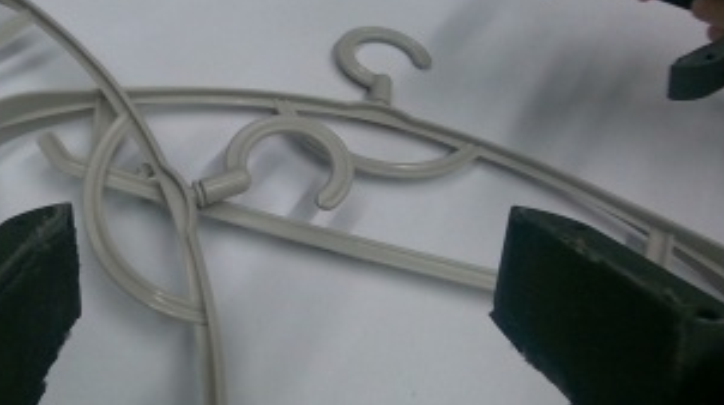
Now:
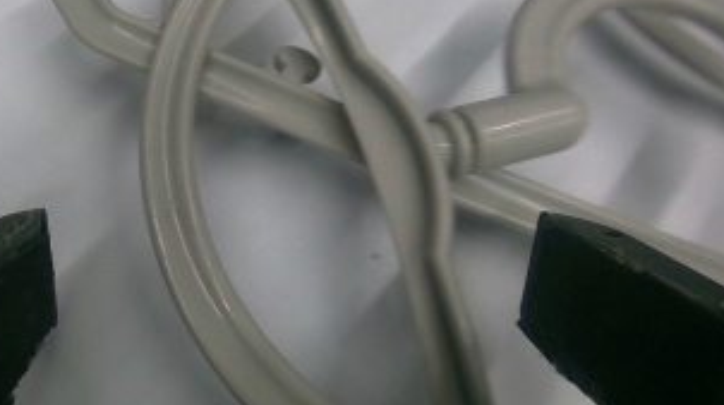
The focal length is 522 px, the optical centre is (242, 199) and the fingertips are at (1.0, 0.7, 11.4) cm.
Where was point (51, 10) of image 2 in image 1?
[42, 157]
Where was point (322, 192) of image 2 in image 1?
[159, 221]
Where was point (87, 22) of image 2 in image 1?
[58, 161]
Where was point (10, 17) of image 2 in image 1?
[25, 161]
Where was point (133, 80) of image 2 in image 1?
[78, 184]
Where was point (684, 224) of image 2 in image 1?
[322, 220]
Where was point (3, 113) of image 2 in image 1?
[24, 203]
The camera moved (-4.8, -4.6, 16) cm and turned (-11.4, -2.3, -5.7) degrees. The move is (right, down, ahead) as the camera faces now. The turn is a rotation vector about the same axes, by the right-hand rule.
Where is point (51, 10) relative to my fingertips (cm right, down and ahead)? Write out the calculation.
Match in image 1: (42, 157)
Lens distortion: small, but the point shifts too little to triangulate reliably
Depth ≈ 13.5 cm
Right of the camera = (x − centre x) × depth ÷ focal length = (51 − 242) × 13.5 ÷ 522 = -4.9 cm
Down from the camera = (y − centre y) × depth ÷ focal length = (10 − 199) × 13.5 ÷ 522 = -4.9 cm
From the fingertips = (right, down, depth) − fingertips = (-4.9, -4.9, 13.5) − (1.0, 0.7, 11.4) = (-5.9, -5.6, 2.1) cm
Is that point where the fingertips would close? no
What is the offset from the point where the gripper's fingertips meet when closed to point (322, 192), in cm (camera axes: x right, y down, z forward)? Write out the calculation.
Match in image 1: (159, 221)
Lens distortion: small
With the camera's turn undone = (159, 221) rotated by (11.4, 2.3, 5.7) degrees = (183, 109)
Parallax in x = 183 − 322 = -139 px
Pixels from centre = 183 − 242 = -59 px
Depth = (focal length × move right − pixels from centre × move ahead) ÷ parallax = (522 × (-4.8) − (-59) × 16) ÷ (-139) = (-2505.6 − (-944)) ÷ (-139) = -1561.6 ÷ (-139) = 11.2 cm
Right of the camera = (x − centre x) × depth ÷ focal length = (322 − 242) × 11.2 ÷ 522 = 1.7 cm
Down from the camera = (y − centre y) × depth ÷ focal length = (192 − 199) × 11.2 ÷ 522 = -0.2 cm
From the fingertips = (right, down, depth) − fingertips = (1.7, -0.2, 11.2) − (1.0, 0.7, 11.4) = (0.7, -0.9, -0.2) cm
Is that point where the fingertips would close? yes
